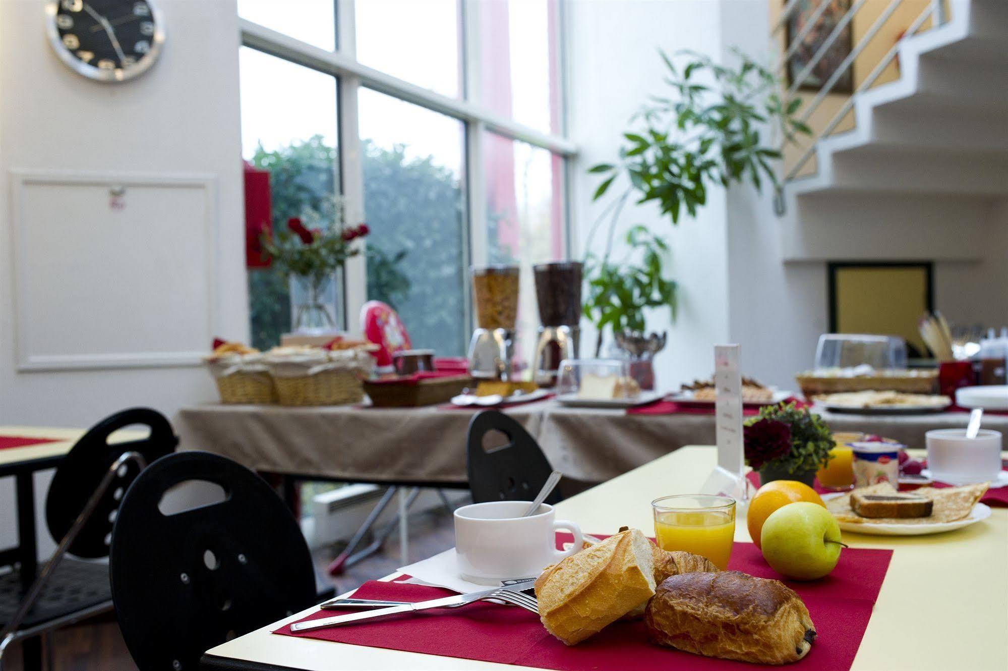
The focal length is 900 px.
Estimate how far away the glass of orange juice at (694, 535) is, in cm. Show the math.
Opposite edges: (654, 530), (735, 530)
Real span ≈ 8.6 cm
Span in the image = 735 - 654 = 81 px
Distance from the camera = focal length · real span / span in the image = 900 · 8.6 / 81 = 95.6 cm
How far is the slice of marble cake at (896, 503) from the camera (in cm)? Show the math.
Opposite edges: (850, 505), (933, 505)
Real span ≈ 10.6 cm
Span in the image = 933 - 850 = 83 px
Distance from the camera = focal length · real span / span in the image = 900 · 10.6 / 83 = 114.9 cm
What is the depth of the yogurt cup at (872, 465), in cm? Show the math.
Opposite edges: (852, 465), (898, 465)
Real span ≈ 7.1 cm
Span in the image = 898 - 852 = 46 px
Distance from the camera = focal length · real span / span in the image = 900 · 7.1 / 46 = 138.9 cm
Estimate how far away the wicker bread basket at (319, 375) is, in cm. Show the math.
Opposite edges: (265, 362), (374, 361)
Real span ≈ 36.8 cm
Span in the image = √((374 - 265)² + (362 - 361)²) = 109 px
Distance from the camera = focal length · real span / span in the image = 900 · 36.8 / 109 = 303.9 cm
